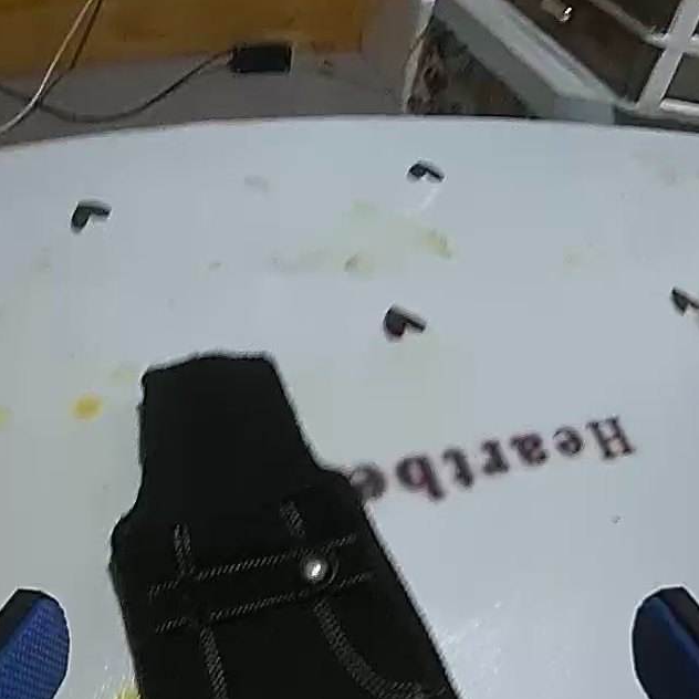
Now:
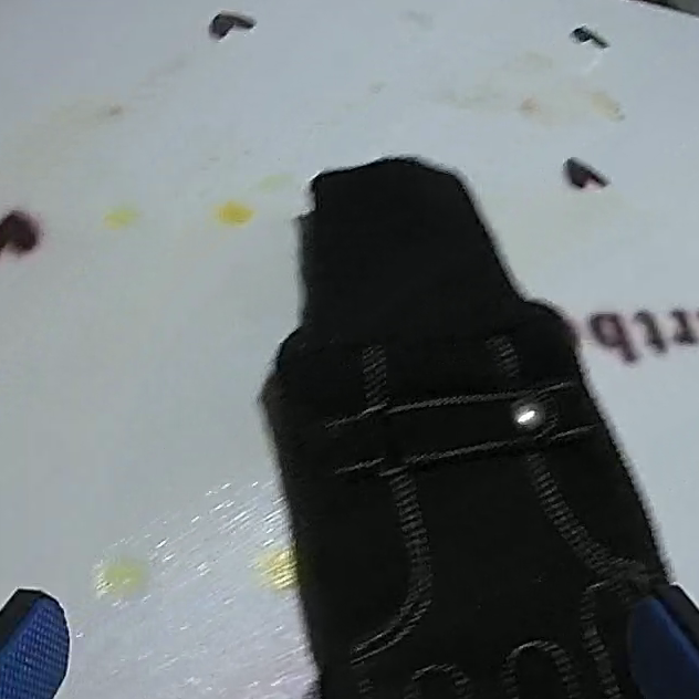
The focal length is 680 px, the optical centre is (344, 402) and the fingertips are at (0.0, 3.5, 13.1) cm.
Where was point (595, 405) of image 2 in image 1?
[383, 551]
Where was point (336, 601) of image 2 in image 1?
out of view
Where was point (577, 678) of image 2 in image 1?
out of view
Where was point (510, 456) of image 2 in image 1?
[297, 605]
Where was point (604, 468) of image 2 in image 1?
[386, 606]
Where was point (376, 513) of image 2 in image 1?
[190, 659]
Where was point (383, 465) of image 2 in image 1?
[190, 622]
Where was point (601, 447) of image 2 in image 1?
[384, 588]
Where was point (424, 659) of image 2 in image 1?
out of view
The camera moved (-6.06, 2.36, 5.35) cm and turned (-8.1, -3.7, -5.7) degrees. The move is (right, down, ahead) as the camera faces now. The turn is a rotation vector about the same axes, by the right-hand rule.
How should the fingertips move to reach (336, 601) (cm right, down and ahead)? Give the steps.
Match in image 1: out of view, so can't triangulate
Depth by eye ≈ 19.0 cm
Right of the camera = (x - centre x) × depth / focal length = (336 - 344) × 19.0 / 680 = -0.2 cm
Down from the camera = (y - centre y) × depth / focal length = (601 - 402) × 19.0 / 680 = 5.6 cm
From the fingertips = (right, down, depth) - fingertips = (-0.2, 5.6, 19.0) - (0.0, 3.5, 13.1) = (-0.2, 2.1, 5.9) cm
Between the fingers? no
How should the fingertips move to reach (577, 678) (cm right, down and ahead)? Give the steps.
Match in image 1: out of view, so can't triangulate
Depth by eye ≈ 18.2 cm
Right of the camera ≈ 6.9 cm
Down from the camera ≈ 8.2 cm
From the fingertips = (right, down, depth) - fingertips = (6.9, 8.2, 18.2) - (0.0, 3.5, 13.1) = (6.9, 4.7, 5.1) cm
Between the fingers? no
